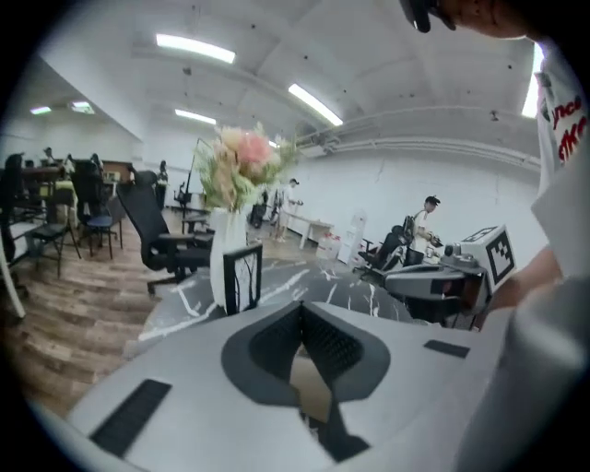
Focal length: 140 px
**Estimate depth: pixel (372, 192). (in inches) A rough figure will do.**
~118 inches

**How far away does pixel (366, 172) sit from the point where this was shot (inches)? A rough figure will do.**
~124 inches

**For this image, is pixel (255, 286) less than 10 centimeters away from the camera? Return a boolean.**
false

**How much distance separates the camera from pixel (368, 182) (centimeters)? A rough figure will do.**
~310 centimeters

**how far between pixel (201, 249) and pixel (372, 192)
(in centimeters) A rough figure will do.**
~347 centimeters

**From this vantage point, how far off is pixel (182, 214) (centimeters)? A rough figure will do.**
~352 centimeters

